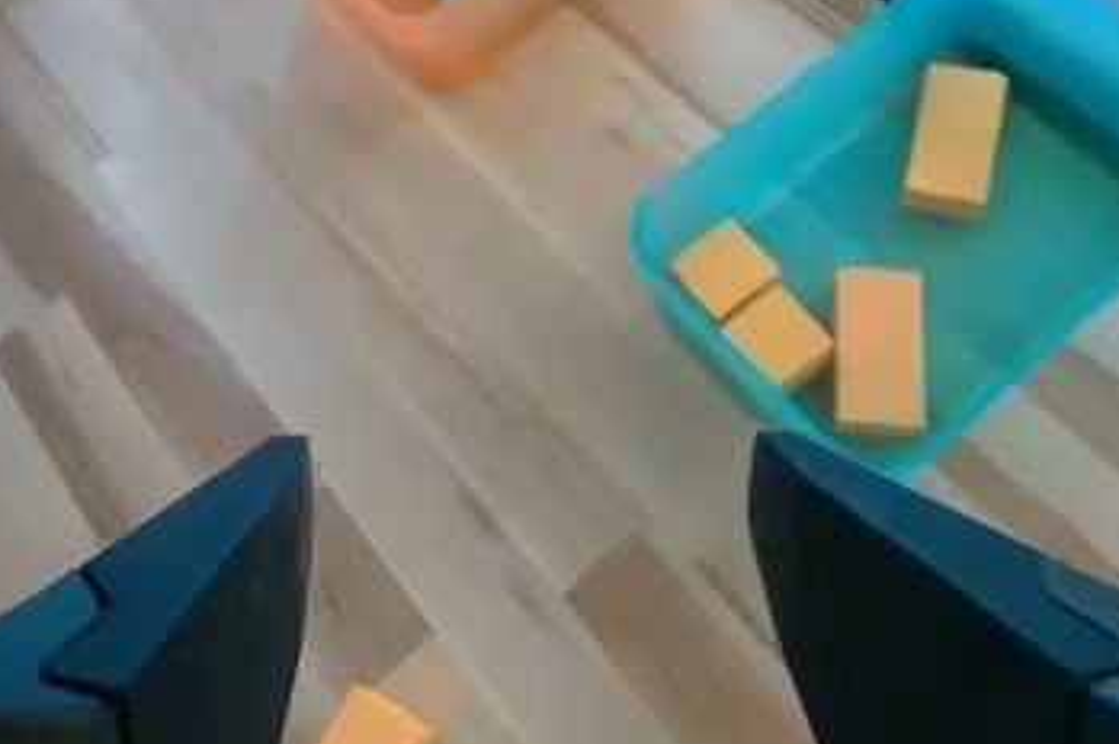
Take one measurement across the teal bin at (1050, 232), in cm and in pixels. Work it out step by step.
Actual span ≈ 13.7 cm
Edge pixels: (827, 58), (1070, 335)
Apparent span = √((1070 − 827)² + (335 − 58)²) = 368 px
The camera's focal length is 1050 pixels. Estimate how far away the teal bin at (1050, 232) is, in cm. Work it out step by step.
Depth = focal length × actual span ÷ apparent span = 1050 × 13.7 ÷ 368 = 39.1 cm
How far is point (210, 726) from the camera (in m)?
0.074
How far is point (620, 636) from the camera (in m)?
0.377
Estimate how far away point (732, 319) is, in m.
0.386
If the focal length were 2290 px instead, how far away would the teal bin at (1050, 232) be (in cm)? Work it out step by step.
Depth = focal length × actual span ÷ apparent span = 2290 × 13.7 ÷ 368 = 85.3 cm
